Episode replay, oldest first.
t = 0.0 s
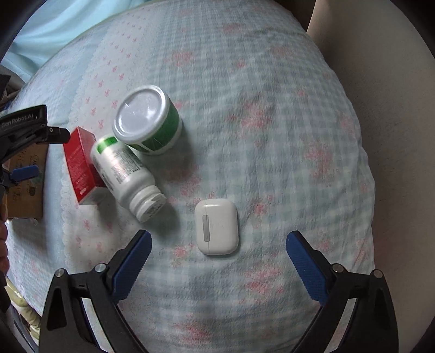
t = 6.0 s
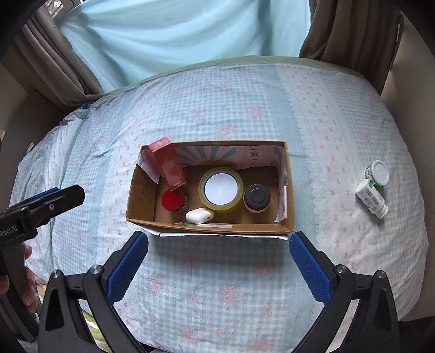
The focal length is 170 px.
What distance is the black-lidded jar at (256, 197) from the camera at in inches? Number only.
12.3

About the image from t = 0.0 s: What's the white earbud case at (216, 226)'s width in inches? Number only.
1.7

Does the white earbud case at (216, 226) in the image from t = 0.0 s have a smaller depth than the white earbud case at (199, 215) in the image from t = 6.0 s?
yes

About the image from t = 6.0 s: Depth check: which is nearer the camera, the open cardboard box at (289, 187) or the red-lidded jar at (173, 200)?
open cardboard box

